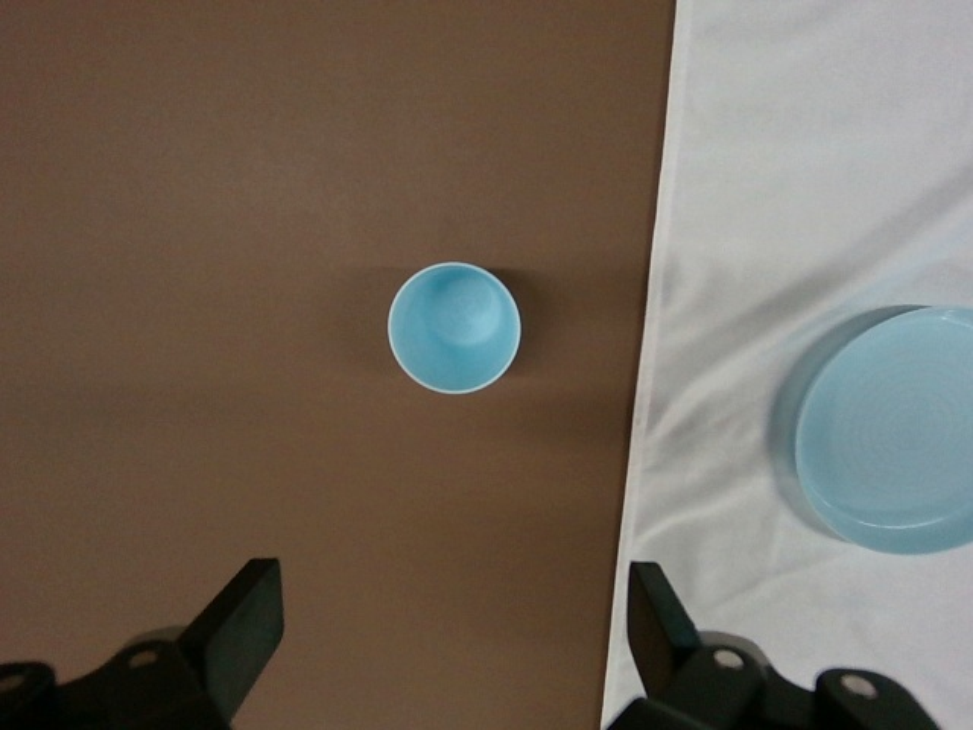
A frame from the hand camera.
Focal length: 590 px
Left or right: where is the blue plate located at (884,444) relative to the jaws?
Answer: For the blue plate located at (884,444), it's right.
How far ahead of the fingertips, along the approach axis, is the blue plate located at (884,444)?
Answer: 26.3 centimeters ahead.
